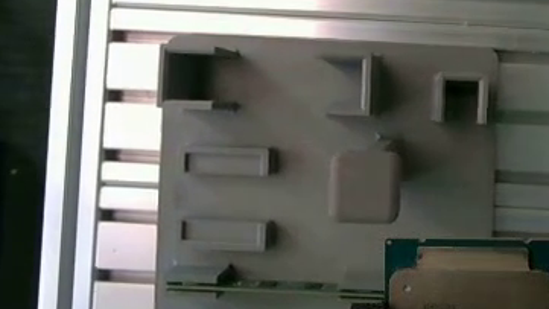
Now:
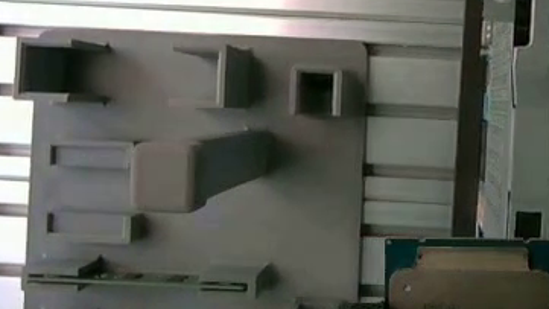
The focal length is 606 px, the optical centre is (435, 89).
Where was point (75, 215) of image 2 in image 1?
[207, 222]
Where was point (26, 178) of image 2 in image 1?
[153, 185]
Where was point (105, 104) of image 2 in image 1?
[236, 111]
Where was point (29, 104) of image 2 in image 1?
[158, 111]
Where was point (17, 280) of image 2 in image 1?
[150, 287]
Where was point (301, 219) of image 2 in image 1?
[433, 226]
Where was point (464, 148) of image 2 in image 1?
out of view
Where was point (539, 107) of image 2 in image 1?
out of view
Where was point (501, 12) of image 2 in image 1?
out of view
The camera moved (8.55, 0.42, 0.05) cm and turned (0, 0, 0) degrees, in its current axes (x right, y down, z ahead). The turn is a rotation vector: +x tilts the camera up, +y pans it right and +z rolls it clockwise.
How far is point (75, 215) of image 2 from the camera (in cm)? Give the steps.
Match in image 1: (207, 222)
Lens distortion: small
With the camera's turn undone = (207, 222) rotated by (0, 0, 0) degrees = (207, 222)
Disparity in x = 207 - 75 = 132 px
Pixels from centre = 207 - 435 = -228 px
Depth = (focal length * move right - pixels from centre * move ahead) / disparity = (606 * 8.55 - (-228) * 0.05) / 132 = (5181.3 - (-11.4)) / 132 = 5192.7 / 132 = 39.3 cm
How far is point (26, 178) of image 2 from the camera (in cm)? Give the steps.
Match in image 1: (153, 185)
Lens distortion: too large to triangulate
Depth by eye ~ 40.1 cm
